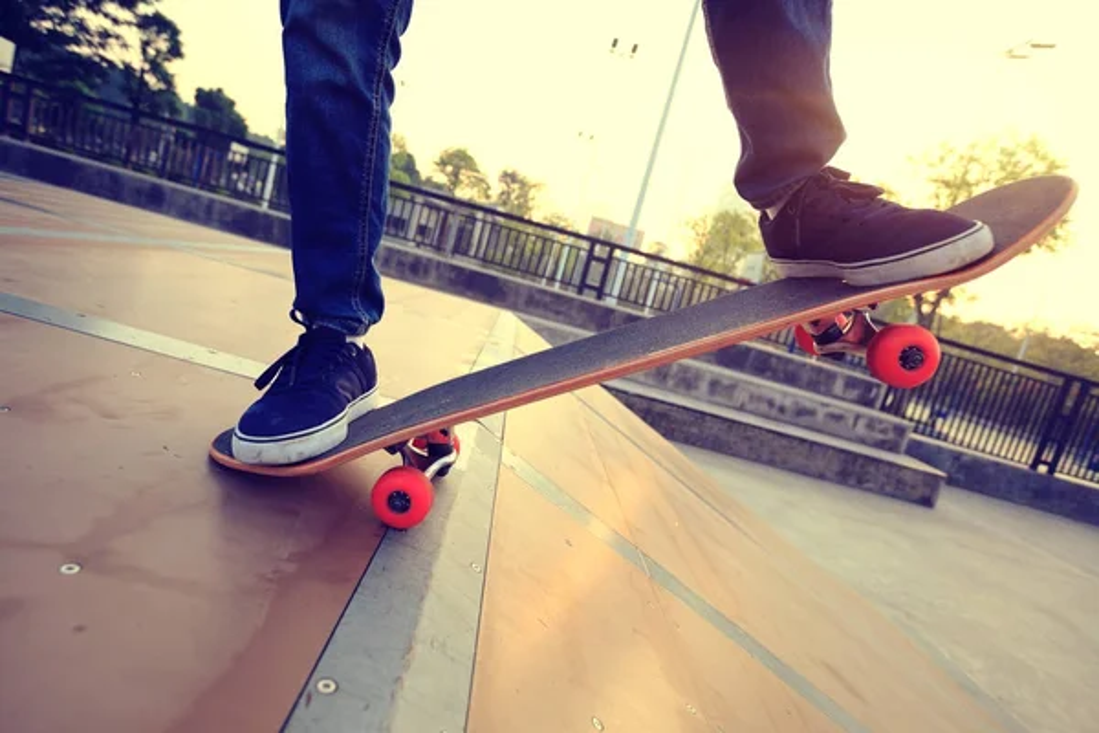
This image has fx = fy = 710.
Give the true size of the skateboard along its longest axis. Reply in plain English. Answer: Judging from the image, the skateboard is about 80.7 cm long.
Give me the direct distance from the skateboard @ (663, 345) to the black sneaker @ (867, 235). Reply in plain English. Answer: In the real scene, the skateboard @ (663, 345) and the black sneaker @ (867, 235) are separated by 22.2 cm, point to point.
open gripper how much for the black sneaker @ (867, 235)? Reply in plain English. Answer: The black sneaker @ (867, 235) is roughly 9.4 cm across.
